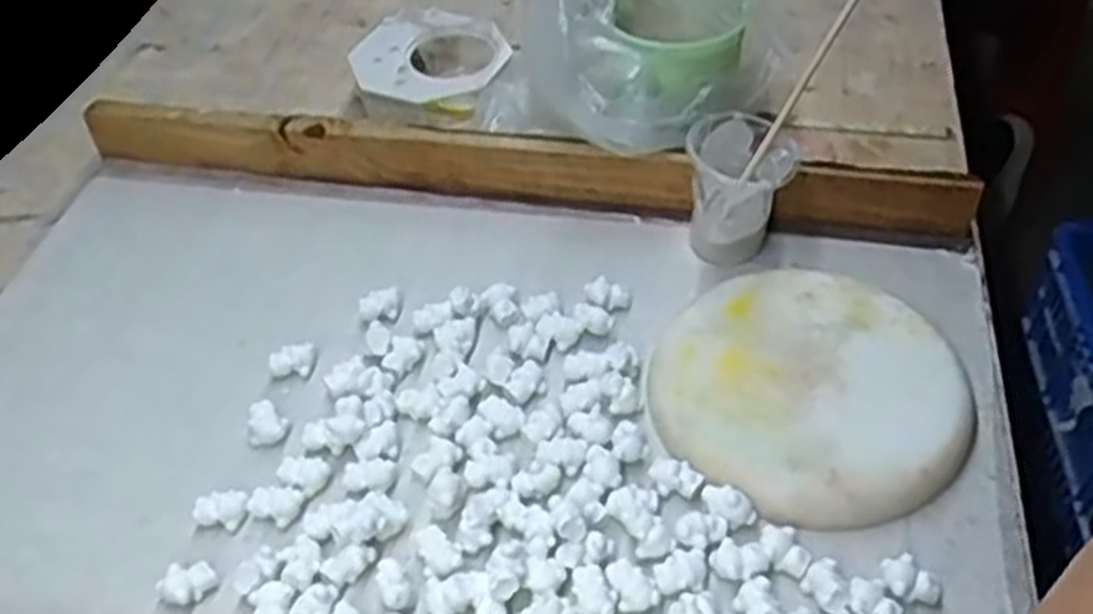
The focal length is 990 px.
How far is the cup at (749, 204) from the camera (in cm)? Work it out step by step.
Edges: (740, 111), (740, 264)
True size ≈ 9.3 cm
Size in pixels = 264 − 111 = 153 px
Distance = focal length × true size / size in pixels = 990 × 9.3 / 153 = 60.2 cm
